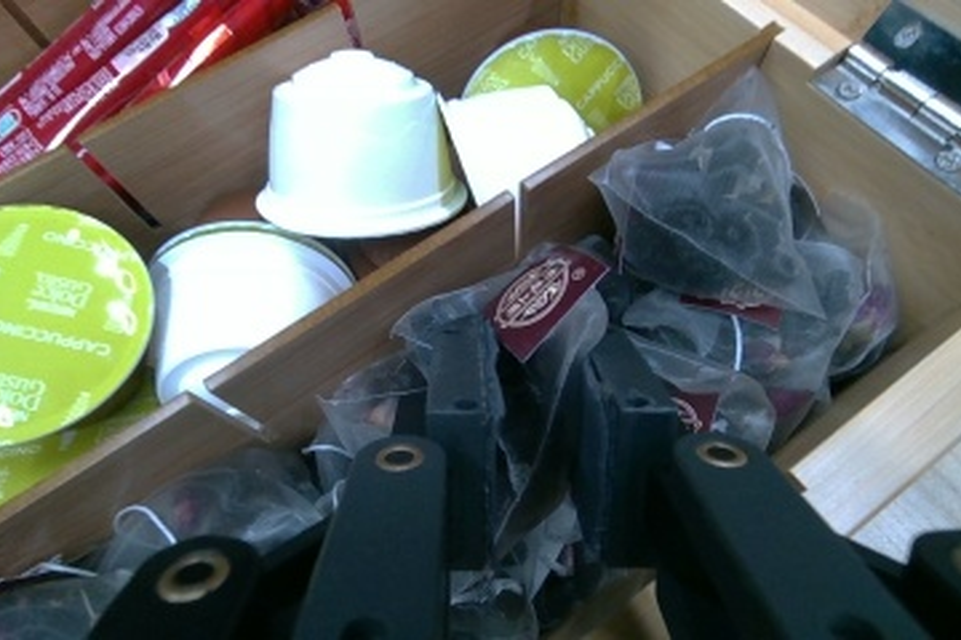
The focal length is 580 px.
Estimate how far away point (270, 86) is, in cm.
14.1
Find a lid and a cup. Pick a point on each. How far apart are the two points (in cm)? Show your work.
Lid: at (28, 276), depth ~ 11.8 cm
Cup: at (364, 182), depth ~ 12.9 cm
Offset in the image plane ~ 7.1 cm
Depth offset = 12.9 - 11.8 = 1.1 cm
Total distance = sqrt(offset in the image plane**2 + depth offset**2) = sqrt(7.1**2 + 1.1**2) = 7.2 cm
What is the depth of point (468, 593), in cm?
8.4
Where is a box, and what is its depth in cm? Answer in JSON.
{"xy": [182, 150], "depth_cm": 14.1}
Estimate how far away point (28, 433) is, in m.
0.109
